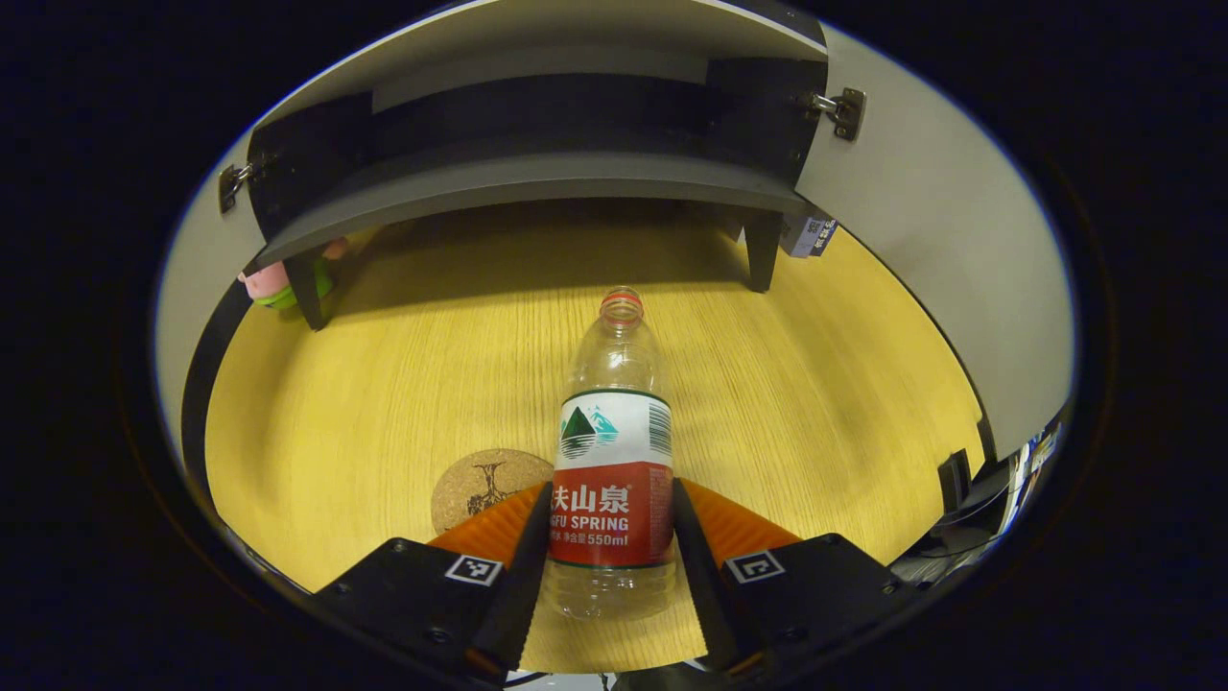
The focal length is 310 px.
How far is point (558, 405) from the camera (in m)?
0.189
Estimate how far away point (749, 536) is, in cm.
8.2
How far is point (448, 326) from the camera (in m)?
0.219
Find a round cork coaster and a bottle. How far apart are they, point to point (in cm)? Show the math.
Round cork coaster: at (492, 473), depth ≈ 14.0 cm
Bottle: at (607, 579), depth ≈ 8.4 cm
Gap across the image ≈ 6.5 cm
Depth gap = 14.0 − 8.4 = 5.6 cm
Straight-line distance = √(gap across the image² + depth gap²) = √(6.5² + 5.6²) = 8.6 cm
